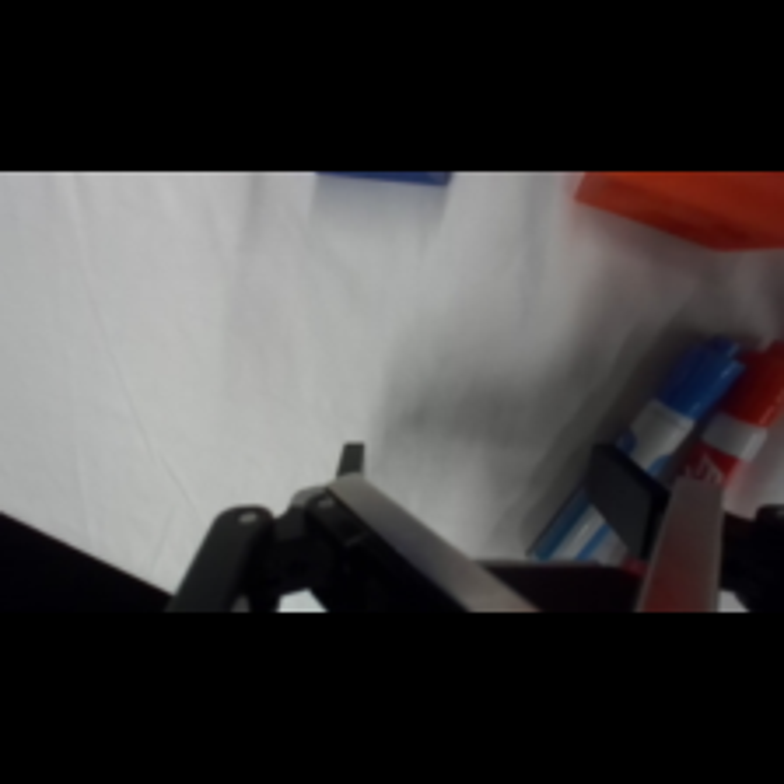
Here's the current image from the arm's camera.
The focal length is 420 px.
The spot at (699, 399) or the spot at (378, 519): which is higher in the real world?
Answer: The spot at (378, 519).
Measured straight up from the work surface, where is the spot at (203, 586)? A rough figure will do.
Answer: 0.12 m.
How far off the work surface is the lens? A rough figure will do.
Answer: 0.18 m.
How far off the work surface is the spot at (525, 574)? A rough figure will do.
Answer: 0.10 m.
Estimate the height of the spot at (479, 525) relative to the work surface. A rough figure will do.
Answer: 0.00 m.
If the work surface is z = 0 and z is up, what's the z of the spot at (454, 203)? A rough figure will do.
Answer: 0.00 m.
